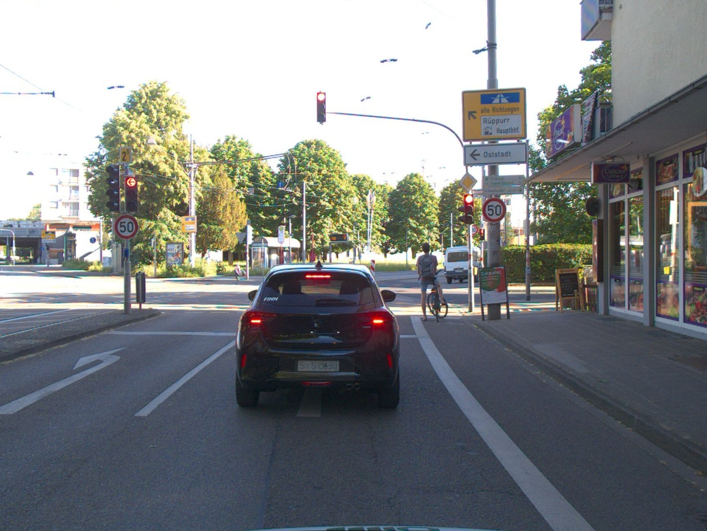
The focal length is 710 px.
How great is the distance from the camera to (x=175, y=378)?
8939 millimetres

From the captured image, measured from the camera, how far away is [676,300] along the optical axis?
42.2ft

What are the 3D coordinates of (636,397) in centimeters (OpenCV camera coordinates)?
(290, 128, 735)

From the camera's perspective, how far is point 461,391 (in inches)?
327

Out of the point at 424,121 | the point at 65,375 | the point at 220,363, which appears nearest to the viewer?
the point at 65,375

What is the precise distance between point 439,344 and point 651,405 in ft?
20.3

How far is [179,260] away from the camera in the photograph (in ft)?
183

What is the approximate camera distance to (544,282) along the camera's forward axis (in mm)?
36820

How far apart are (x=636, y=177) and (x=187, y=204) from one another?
51947 millimetres

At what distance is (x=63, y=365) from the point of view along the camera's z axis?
33.1 ft

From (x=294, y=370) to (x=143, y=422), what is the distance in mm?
1460

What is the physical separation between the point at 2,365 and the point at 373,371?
5.85 meters

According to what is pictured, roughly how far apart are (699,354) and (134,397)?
24.5ft

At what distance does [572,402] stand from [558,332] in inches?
223

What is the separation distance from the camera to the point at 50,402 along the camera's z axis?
7.38 m

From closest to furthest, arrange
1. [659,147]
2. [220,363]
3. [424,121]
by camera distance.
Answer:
1. [220,363]
2. [659,147]
3. [424,121]

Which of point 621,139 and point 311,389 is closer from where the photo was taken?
point 311,389

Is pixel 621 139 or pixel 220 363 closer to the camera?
pixel 220 363

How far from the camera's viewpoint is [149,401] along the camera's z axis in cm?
754

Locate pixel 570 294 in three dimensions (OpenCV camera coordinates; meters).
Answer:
(5.82, 0.73, 19.20)

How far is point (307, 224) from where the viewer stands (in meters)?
75.7

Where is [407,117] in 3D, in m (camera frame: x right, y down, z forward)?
(1.56, -4.10, 20.75)
